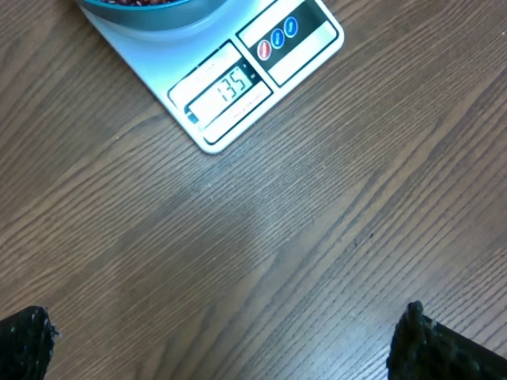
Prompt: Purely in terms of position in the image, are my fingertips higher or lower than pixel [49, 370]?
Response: In the image, the fingertips appear higher than pixel [49, 370].

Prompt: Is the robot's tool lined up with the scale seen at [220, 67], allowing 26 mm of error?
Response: No.

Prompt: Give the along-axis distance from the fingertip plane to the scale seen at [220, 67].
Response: The scale seen at [220, 67] is 0.233 m ahead.

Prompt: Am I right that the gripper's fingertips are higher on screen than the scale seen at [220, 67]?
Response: No.

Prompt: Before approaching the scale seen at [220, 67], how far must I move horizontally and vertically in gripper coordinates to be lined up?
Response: Go 0.006 m to the left and 0.042 m up.

